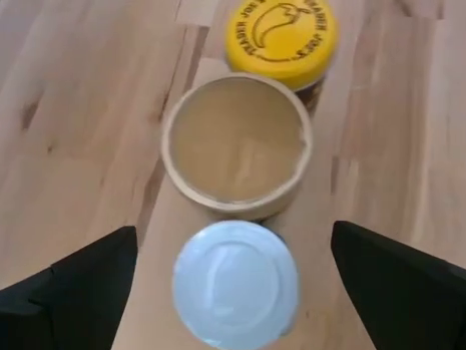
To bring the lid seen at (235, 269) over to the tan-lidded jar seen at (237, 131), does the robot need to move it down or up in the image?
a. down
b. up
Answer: b
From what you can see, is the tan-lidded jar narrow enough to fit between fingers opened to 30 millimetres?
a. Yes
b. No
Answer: b
